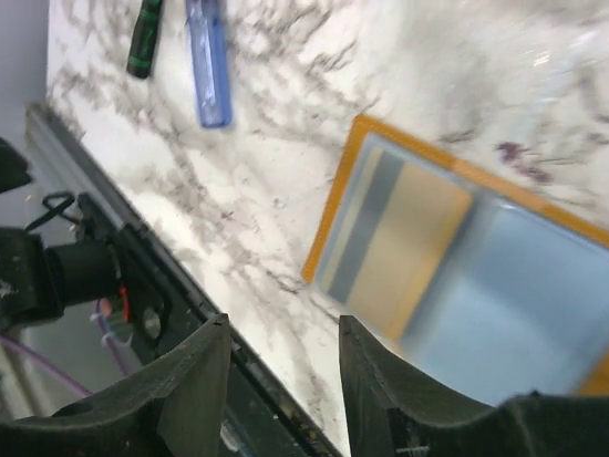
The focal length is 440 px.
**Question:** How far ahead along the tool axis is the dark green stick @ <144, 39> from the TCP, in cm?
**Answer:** Looks like 26.8 centimetres.

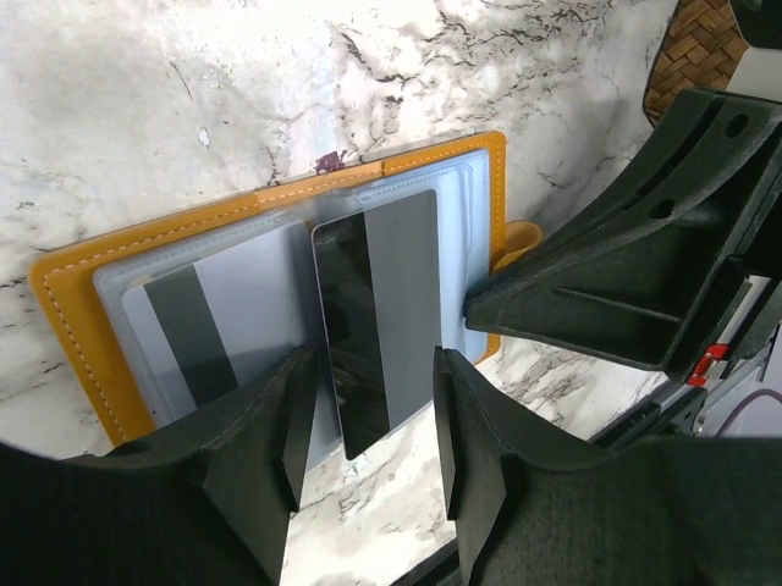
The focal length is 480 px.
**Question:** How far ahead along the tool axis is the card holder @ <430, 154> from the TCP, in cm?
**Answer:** Looks like 6.9 centimetres.

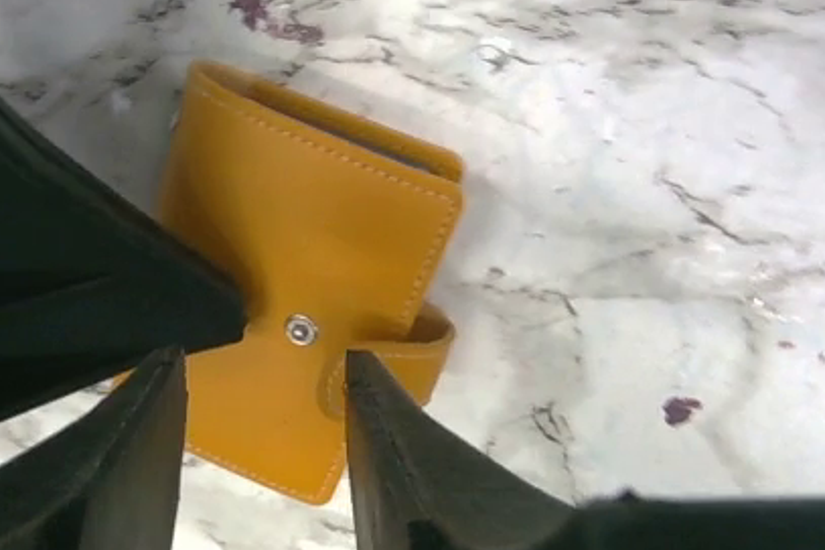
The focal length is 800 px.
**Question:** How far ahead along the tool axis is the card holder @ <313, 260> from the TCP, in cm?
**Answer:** Looks like 4.8 centimetres.

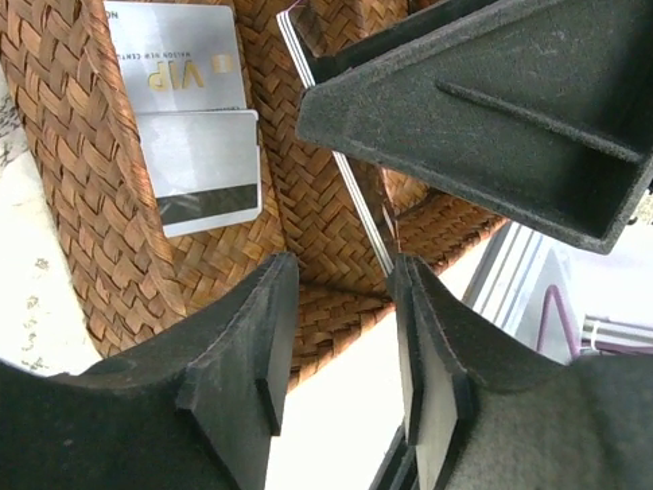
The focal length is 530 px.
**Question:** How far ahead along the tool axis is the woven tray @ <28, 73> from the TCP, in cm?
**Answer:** Looks like 5.7 centimetres.

